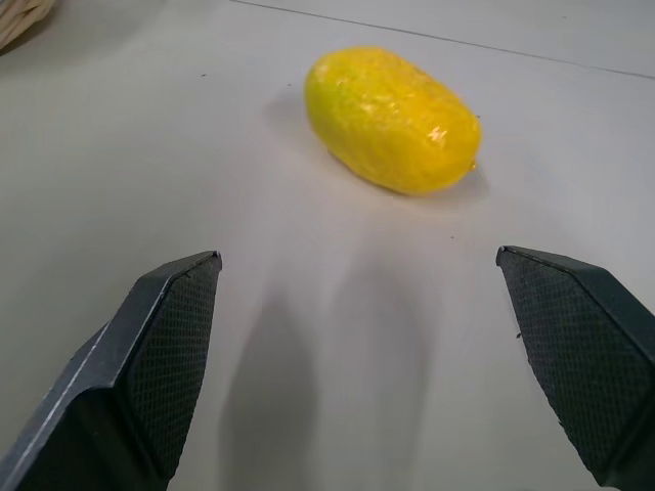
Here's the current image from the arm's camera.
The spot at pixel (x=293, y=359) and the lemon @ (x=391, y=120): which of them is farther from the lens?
I think the lemon @ (x=391, y=120).

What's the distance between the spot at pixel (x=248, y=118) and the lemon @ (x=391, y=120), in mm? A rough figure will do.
I get 82 millimeters.

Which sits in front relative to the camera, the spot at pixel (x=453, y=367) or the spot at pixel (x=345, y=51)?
Should be the spot at pixel (x=453, y=367).

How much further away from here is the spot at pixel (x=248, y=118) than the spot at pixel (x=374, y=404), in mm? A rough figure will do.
It's 88 millimeters farther away.

